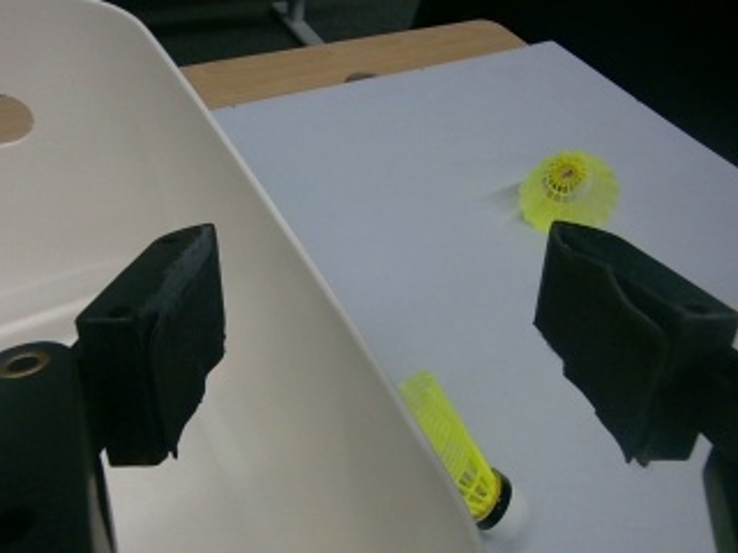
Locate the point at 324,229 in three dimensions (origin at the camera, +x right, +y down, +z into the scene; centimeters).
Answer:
(-3.1, -3.3, 34.4)

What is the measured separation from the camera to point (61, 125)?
8.67 inches

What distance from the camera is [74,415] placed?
61mm

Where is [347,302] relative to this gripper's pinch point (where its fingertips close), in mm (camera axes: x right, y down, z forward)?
(-14, 21, 201)

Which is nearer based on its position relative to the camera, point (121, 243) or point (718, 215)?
point (121, 243)

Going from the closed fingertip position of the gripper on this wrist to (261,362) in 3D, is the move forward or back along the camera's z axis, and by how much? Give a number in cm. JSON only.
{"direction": "forward", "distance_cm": 9.5}

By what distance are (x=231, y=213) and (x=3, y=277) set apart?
17.1 cm

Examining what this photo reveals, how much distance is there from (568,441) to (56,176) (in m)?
0.30

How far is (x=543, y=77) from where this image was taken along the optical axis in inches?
21.44

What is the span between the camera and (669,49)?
2.909 feet

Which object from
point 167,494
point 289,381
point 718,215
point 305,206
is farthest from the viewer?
point 718,215

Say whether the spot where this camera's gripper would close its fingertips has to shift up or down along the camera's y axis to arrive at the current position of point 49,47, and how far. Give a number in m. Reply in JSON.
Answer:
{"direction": "up", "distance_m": 0.089}

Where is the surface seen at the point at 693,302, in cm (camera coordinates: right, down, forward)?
(4.8, 0.4, 7.6)

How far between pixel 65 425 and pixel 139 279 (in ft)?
0.09

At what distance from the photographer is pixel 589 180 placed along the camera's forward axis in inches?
14.45

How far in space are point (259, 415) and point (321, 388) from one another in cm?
9.8

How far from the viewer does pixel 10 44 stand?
0.19 m

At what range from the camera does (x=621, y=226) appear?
406mm

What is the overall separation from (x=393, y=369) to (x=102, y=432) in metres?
0.22

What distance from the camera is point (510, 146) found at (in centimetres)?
44.9

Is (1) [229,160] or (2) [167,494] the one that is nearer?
(1) [229,160]

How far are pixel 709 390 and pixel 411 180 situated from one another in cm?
33.1

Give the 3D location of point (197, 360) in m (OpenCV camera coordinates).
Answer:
(-0.031, 0.015, 0.089)

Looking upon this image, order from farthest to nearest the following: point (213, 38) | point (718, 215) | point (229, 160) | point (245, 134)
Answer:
point (213, 38) → point (718, 215) → point (245, 134) → point (229, 160)

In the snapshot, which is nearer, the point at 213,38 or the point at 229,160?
the point at 229,160

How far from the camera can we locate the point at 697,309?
75 mm

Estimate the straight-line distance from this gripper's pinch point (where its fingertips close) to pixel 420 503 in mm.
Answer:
58
